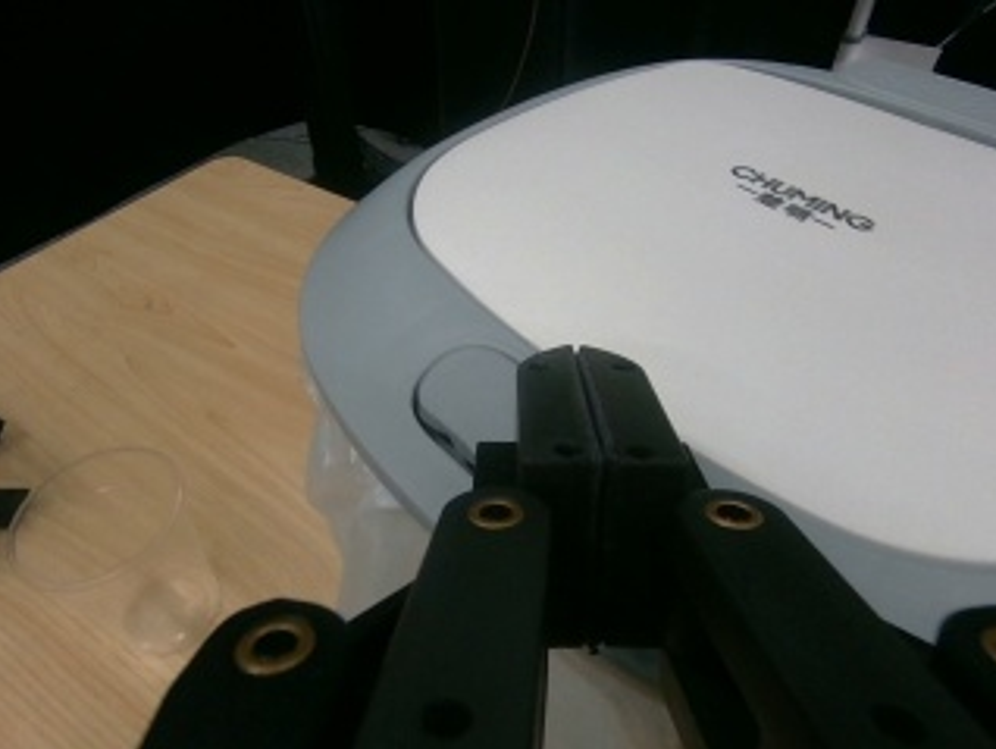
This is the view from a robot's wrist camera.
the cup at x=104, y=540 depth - 330 mm.
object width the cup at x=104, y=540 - 98 mm.
